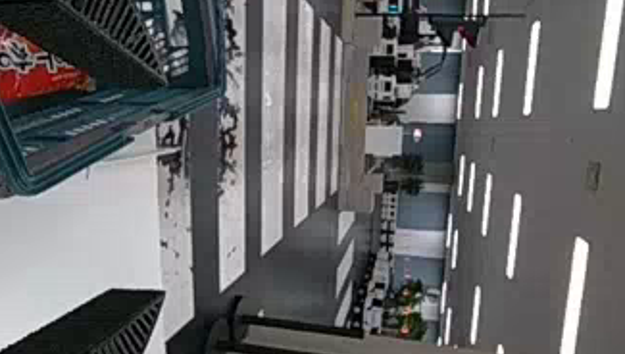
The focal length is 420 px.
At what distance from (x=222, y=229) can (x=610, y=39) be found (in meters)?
3.501

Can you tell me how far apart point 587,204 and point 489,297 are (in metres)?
4.194

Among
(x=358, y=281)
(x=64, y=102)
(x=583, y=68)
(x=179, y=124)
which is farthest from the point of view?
(x=358, y=281)

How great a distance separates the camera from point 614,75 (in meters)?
3.423

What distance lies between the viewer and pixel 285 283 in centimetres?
407.4

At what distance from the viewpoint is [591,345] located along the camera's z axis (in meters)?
3.411

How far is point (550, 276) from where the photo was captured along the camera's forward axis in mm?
4477

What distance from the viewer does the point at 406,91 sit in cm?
975.7

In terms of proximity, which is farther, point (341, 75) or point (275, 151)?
point (341, 75)

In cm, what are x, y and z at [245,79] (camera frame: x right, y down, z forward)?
(-45.3, -65.3, 282.0)

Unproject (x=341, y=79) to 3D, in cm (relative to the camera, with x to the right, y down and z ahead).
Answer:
(43.6, -147.6, 638.6)

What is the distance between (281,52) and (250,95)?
0.783m

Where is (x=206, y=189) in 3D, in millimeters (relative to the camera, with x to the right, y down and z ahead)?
(-603, 72, 2377)

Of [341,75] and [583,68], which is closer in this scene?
[583,68]

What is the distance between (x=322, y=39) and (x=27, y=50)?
4867 millimetres

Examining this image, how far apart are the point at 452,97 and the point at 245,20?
1266.3 cm

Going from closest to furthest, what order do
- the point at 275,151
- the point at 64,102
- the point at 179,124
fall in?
the point at 64,102 < the point at 179,124 < the point at 275,151

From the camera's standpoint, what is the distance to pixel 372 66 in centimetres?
908.3

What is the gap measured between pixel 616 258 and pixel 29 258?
12.511 feet

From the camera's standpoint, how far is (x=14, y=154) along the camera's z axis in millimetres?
230

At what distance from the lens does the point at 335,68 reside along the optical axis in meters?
5.877

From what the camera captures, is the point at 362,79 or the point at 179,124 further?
the point at 362,79

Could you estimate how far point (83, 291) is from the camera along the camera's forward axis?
49.8 centimetres
